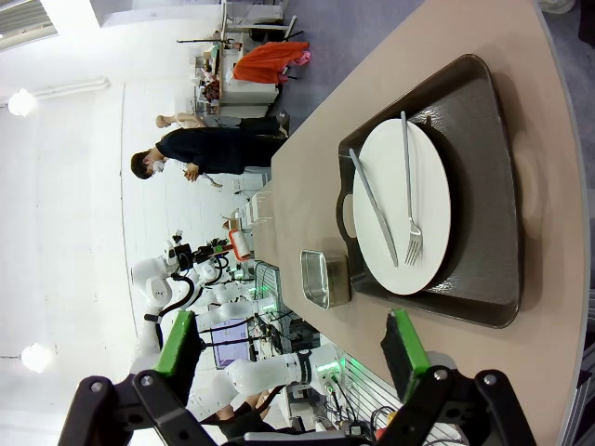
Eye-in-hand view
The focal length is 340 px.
| distance from point column 75, row 78 to point column 521, row 172 (metres) | 4.77 |
| point column 219, row 186 camera distance (metres) | 3.86 |
| depth difference (point column 102, row 369 farther than point column 375, row 376) (metres) | 2.65 |
| point-to-point distance point column 375, row 376–point column 219, row 186 (metres) | 3.29 |
| sensor-to-point column 75, row 78 distance (metres) | 3.37 |
